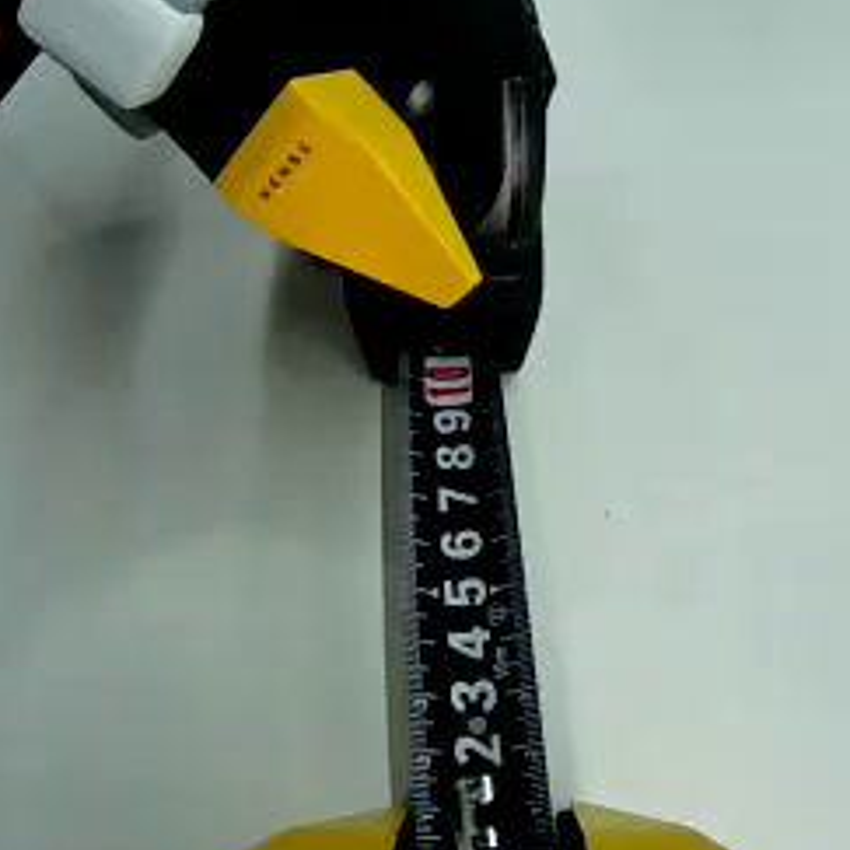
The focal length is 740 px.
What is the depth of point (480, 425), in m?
0.16
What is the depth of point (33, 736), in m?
0.13
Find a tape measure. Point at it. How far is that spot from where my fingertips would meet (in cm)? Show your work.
Where the fingertips would meet: pixel (486, 801), depth ≈ 12.5 cm
Tape measure: pixel (480, 795), depth ≈ 11.4 cm
Forward = object depth − fingertip depth = 11.4 − 12.5 = -1.1 cm
Right of the fingertips ≈ -0.1 cm
Down from the fingertips ≈ -0.7 cm
Total distance = √(forward² + right² + down²) = √((-1.1)² + (-0.1)² + (-0.7)²) = 1.3 cm
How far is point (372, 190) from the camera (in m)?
0.12
